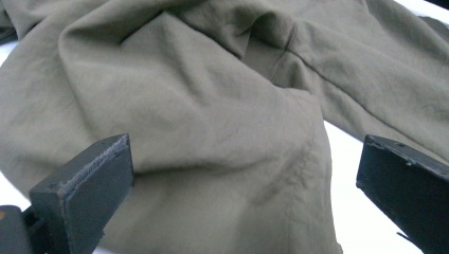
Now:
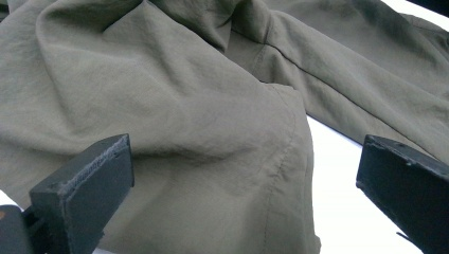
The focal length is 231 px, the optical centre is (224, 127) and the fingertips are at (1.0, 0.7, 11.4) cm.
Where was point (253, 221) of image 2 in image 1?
[276, 230]
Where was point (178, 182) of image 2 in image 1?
[201, 193]
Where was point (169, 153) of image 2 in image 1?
[193, 167]
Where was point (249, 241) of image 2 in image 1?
[271, 249]
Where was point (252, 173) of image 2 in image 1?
[273, 182]
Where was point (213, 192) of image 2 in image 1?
[234, 201]
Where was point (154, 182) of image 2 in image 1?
[177, 193]
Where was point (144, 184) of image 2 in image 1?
[167, 195]
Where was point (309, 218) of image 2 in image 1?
[330, 226]
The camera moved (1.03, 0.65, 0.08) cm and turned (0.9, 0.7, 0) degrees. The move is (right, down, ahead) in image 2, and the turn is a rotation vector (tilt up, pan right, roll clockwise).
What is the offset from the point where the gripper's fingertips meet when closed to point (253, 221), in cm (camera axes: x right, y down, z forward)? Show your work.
Match in image 1: (276, 230)
Lens distortion: small
Corrected for the turn = (276, 230) rotated by (-0.9, -0.7, 0) degrees = (273, 234)
Shift in x = 273 - 253 = 20 px
Pixels from centre = 273 - 224 = 49 px
Depth = (focal length * move right - pixels from centre * move ahead) / shift = (231 * 1.03 - 49 * 0.08) / 20 = (237.93 - 3.92) / 20 = 234.01 / 20 = 11.7 cm
Right of the camera = (x - centre x) * depth / focal length = (253 - 224) * 11.7 / 231 = 1.5 cm
Down from the camera = (y - centre y) * depth / focal length = (221 - 127) * 11.7 / 231 = 4.8 cm
Offset = (right, down, depth) - fingertips = (1.5, 4.8, 11.7) - (1.0, 0.7, 11.4) = (0.5, 4.1, 0.3) cm
Between the fingers? no
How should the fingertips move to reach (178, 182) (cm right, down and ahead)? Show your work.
Match in image 1: (201, 193)
Lens distortion: small
Corrected for the turn = (201, 193) rotated by (-0.9, -0.7, 0) degrees = (198, 197)
Shift in x = 198 - 178 = 20 px
Pixels from centre = 198 - 224 = -26 px
Depth = (focal length * move right - pixels from centre * move ahead) / shift = (231 * 1.03 - (-26) * 0.08) / 20 = (237.93 - (-2.08)) / 20 = 240.01 / 20 = 12.0 cm
Right of the camera = (x - centre x) * depth / focal length = (178 - 224) * 12.0 / 231 = -2.4 cm
Down from the camera = (y - centre y) * depth / focal length = (182 - 127) * 12.0 / 231 = 2.9 cm
Offset = (right, down, depth) - fingertips = (-2.4, 2.9, 12.0) - (1.0, 0.7, 11.4) = (-3.4, 2.2, 0.6) cm
Between the fingers? no
